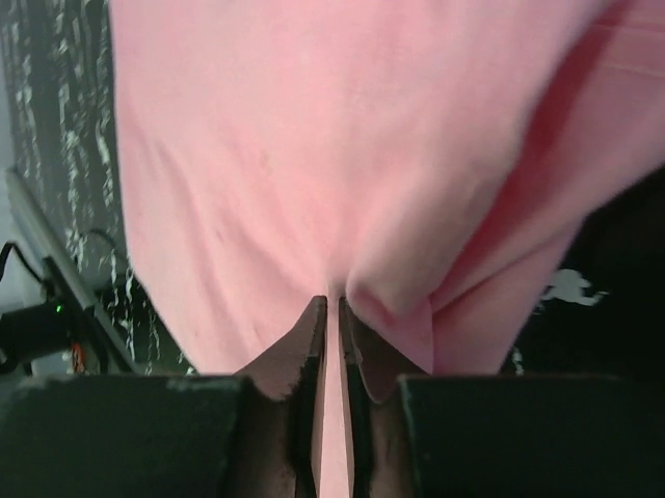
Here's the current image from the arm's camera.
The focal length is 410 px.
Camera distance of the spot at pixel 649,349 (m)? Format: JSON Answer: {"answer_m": 0.100}
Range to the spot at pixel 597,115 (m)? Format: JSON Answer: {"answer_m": 0.090}
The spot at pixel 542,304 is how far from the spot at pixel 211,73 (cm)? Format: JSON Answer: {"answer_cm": 15.4}
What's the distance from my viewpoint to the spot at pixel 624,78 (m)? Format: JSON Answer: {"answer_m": 0.085}
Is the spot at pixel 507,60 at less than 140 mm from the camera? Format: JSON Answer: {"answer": true}
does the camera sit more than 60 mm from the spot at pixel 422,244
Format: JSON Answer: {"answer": true}
